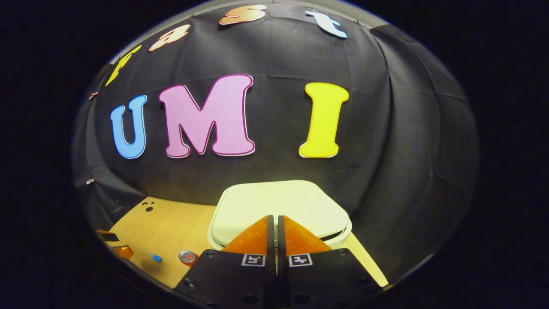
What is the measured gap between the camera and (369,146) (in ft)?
1.65

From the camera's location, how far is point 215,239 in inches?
5.22

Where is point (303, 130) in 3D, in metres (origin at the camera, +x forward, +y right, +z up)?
(0.446, 0.096, 0.107)

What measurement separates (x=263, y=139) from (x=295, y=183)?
21.7cm

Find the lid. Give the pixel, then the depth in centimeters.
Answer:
[279,201], 22.5 centimeters

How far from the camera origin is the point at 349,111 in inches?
16.82

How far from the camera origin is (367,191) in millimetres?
589

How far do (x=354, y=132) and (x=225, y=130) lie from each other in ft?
1.55

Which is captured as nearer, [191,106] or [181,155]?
[191,106]

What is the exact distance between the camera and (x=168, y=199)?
58.9cm

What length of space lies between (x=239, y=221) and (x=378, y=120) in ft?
2.13

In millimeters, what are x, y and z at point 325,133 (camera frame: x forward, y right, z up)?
(455, 180, 100)

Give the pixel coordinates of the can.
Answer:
[187, 256]

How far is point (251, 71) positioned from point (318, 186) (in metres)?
0.57

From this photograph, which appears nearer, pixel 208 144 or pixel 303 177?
pixel 208 144

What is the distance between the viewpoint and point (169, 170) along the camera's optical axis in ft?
1.53

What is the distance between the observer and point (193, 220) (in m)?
0.49

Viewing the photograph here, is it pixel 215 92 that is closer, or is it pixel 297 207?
pixel 297 207

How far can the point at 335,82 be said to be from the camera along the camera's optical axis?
380 mm
